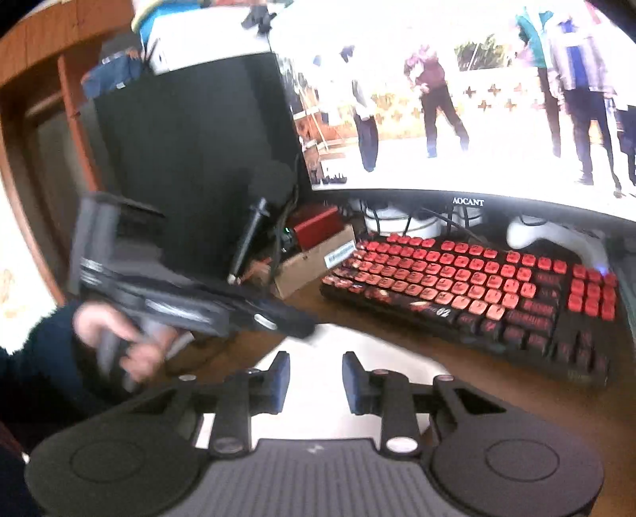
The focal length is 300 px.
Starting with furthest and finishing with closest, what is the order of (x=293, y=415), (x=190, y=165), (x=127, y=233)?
(x=190, y=165) → (x=293, y=415) → (x=127, y=233)

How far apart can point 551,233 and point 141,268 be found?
17.19 inches

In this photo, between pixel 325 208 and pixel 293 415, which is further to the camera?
pixel 325 208

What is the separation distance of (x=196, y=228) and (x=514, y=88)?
0.482 meters

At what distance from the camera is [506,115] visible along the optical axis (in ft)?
0.706

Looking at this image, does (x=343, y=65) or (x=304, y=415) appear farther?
(x=343, y=65)

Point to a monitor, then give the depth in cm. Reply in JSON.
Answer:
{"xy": [456, 99], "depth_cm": 24.7}

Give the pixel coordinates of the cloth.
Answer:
[357,345]

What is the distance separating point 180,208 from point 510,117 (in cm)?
47.0

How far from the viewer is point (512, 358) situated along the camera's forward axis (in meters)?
0.212

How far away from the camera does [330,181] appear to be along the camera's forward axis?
0.471 m

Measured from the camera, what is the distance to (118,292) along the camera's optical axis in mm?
169

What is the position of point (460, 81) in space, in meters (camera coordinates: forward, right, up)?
(0.231, 0.153, 0.219)

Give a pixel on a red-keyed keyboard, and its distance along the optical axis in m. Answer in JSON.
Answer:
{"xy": [477, 278], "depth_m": 0.278}

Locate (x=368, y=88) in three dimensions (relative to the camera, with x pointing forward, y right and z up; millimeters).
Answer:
(323, 68, 264)

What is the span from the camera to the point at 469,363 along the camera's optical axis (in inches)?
9.31

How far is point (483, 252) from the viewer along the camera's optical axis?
301 mm

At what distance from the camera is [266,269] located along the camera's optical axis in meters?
0.430

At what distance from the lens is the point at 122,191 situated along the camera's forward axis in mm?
366

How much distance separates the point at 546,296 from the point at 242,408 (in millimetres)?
280
